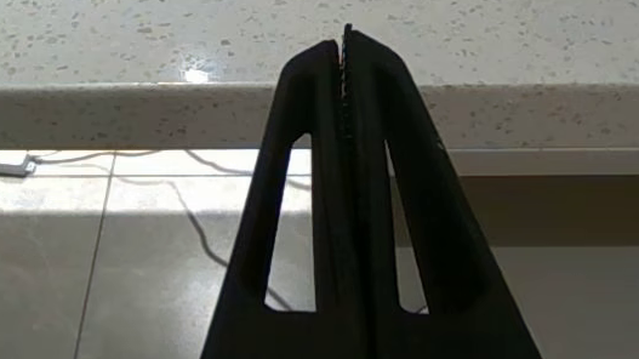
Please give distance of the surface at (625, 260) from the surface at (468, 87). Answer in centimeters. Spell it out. thirty-two centimetres
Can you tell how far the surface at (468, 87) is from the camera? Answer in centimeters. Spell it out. twenty-nine centimetres
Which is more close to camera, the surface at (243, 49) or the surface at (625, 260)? the surface at (243, 49)
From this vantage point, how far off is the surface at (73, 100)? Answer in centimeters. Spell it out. thirty centimetres
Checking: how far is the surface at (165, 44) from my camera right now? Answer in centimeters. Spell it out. thirty-one centimetres
